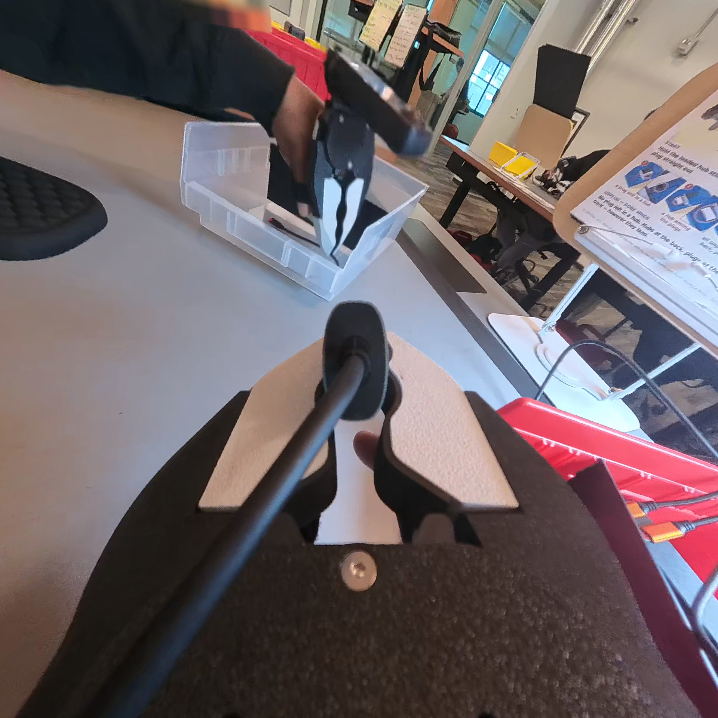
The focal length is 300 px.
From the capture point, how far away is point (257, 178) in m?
0.419

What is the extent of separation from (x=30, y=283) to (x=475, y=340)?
46.7 centimetres

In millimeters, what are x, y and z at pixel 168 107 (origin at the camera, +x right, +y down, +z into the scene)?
(-372, -491, 588)

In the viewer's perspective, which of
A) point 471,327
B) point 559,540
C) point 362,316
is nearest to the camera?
point 559,540

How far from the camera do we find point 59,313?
22.9 cm

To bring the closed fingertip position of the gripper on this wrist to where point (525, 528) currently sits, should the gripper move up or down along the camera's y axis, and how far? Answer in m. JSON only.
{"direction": "down", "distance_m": 0.042}

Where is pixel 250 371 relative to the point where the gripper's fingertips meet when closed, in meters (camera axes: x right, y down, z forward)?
(-0.092, 0.019, 0.114)

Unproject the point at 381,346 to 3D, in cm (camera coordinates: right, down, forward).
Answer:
(0.6, -0.3, 7.7)

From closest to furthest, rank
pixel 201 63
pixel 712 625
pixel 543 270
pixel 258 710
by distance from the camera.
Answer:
1. pixel 258 710
2. pixel 712 625
3. pixel 201 63
4. pixel 543 270

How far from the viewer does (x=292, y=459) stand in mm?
68

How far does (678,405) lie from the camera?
2084mm

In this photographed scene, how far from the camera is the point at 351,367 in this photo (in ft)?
0.234

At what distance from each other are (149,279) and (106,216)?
9.7 cm

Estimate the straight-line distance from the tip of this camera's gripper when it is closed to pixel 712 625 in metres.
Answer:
0.283

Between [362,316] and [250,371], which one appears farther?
[250,371]

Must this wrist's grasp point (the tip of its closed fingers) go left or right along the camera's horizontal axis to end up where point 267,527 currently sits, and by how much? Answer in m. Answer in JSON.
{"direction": "left", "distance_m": 0.017}

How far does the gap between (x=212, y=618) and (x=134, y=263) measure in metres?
0.340

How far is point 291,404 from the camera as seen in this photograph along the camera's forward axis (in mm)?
89

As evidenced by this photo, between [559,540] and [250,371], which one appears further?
[250,371]

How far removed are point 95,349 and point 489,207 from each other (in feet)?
17.596

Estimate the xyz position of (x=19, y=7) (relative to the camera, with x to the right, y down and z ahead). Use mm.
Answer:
(-252, -261, 224)

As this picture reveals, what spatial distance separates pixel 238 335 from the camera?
10.98 inches

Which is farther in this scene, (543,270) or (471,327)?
(543,270)

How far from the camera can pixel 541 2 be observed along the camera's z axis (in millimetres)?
3992

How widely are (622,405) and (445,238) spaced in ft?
1.472

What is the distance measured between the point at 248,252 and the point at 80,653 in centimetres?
37.8

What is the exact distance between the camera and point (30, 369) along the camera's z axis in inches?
7.74
